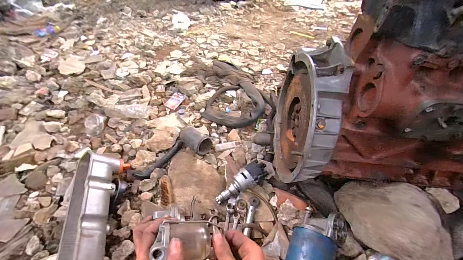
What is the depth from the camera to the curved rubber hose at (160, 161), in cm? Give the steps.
Edges: (132, 176), (183, 142)
True size parallel to the image plane ≈ 23.2 cm
Apparent size = √((183 - 132)² + (176 - 142)²) = 61 px
Focal length ≈ 210 px
Depth = focal length × true size / apparent size = 210 × 23.2 / 61 = 79.9 cm
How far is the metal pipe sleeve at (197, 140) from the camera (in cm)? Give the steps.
Edges: (181, 130), (211, 149)
True size parallel to the image plane ≈ 14.1 cm
Apparent size = √((211 - 181)² + (149 - 130)²) = 36 px
Depth = focal length × true size / apparent size = 210 × 14.1 / 36 = 82.2 cm
